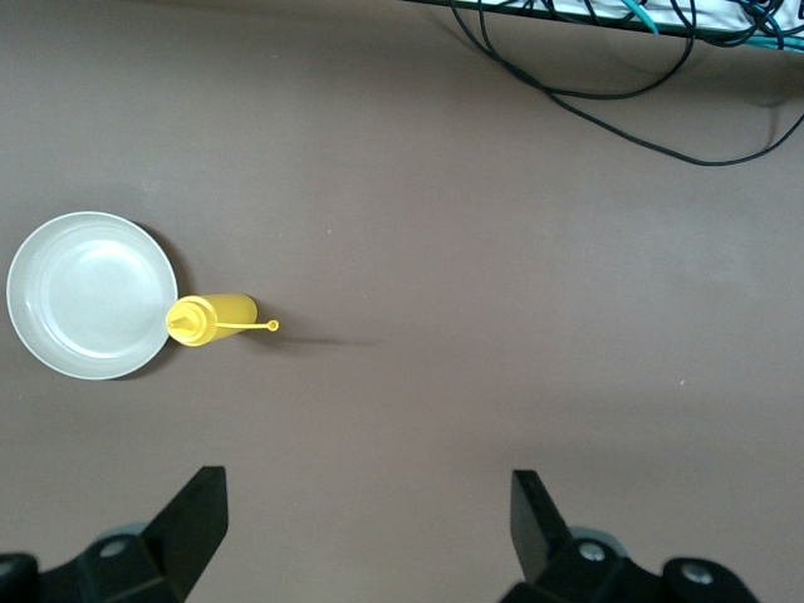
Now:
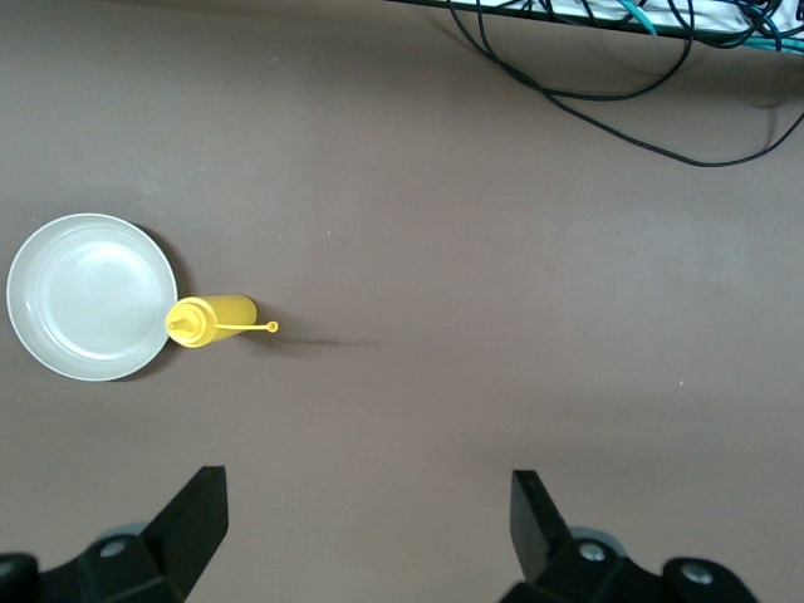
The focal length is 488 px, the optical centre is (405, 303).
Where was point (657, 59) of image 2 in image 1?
[659, 58]
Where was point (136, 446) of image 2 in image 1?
[136, 445]
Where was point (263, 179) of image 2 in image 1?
[263, 177]
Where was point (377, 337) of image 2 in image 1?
[378, 336]
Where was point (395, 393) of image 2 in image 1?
[395, 392]
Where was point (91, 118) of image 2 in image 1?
[91, 116]
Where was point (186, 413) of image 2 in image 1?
[186, 412]
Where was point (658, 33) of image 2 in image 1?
[660, 31]
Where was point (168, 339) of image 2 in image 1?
[169, 338]
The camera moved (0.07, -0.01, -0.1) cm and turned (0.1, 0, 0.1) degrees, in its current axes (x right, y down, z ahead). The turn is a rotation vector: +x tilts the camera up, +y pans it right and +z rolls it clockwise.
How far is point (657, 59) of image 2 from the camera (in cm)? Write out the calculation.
In image 1: (659, 58)
Lens distortion: small
With the camera's turn undone = (659, 58) rotated by (-0.1, 0, -0.1) degrees = (658, 59)
Shift in x = 658 - 657 = 1 px, too small to triangulate
Depth: about 59.0 cm
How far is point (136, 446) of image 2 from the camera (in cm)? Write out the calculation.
In image 1: (136, 445)
Lens distortion: small
With the camera's turn undone = (136, 445) rotated by (-0.1, 0, -0.1) degrees = (136, 446)
Shift in x = 136 - 136 = 0 px, too small to triangulate
Depth: about 60.3 cm
